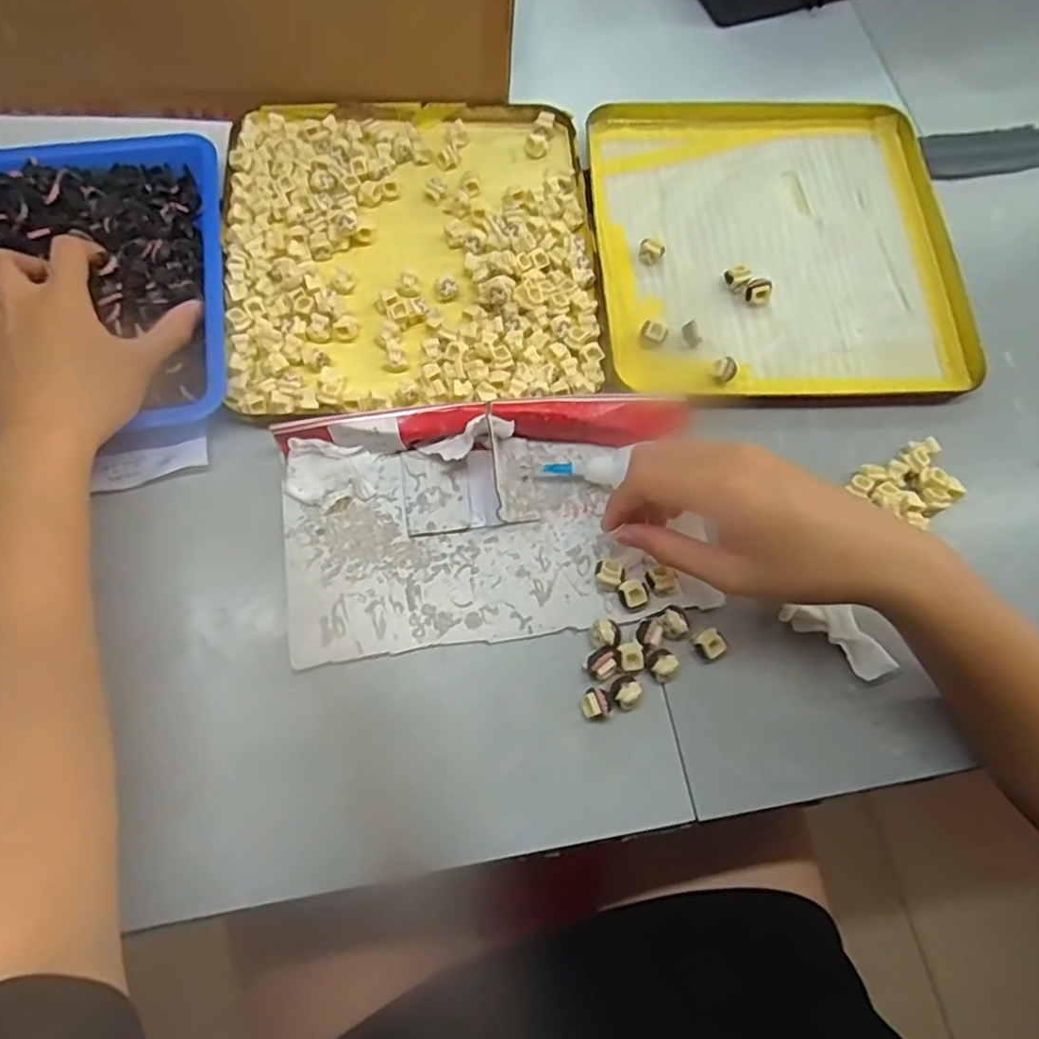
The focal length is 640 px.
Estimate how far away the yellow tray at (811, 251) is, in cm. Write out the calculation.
Edge pixels: (598, 253), (956, 253)
True size ≈ 24.8 cm
Size in pixels = 956 − 598 = 358 px
Distance from the camera = focal length × true size / size in pixels = 640 × 24.8 / 358 = 44.3 cm
